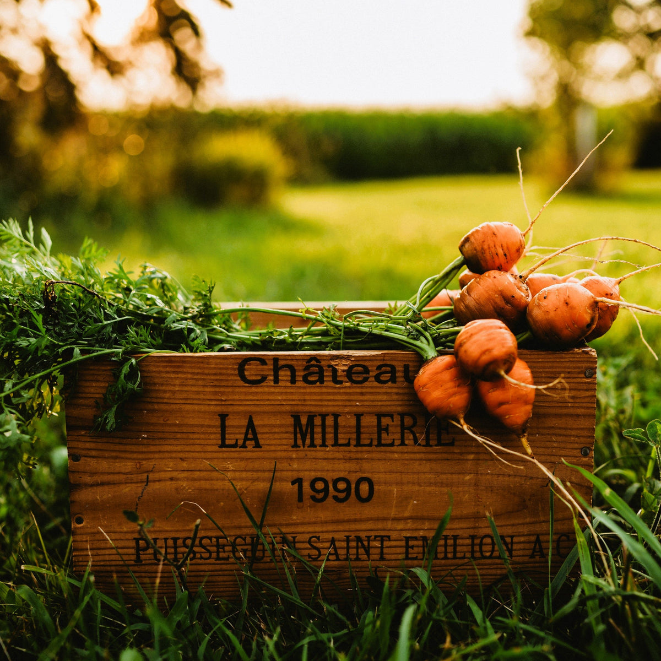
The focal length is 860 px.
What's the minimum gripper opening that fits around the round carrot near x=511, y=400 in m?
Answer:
That'd be about 0.030 metres.
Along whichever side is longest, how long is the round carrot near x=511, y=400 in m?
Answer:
0.058 metres.
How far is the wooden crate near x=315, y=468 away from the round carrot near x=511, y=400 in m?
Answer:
Somewhere around 0.131 metres.
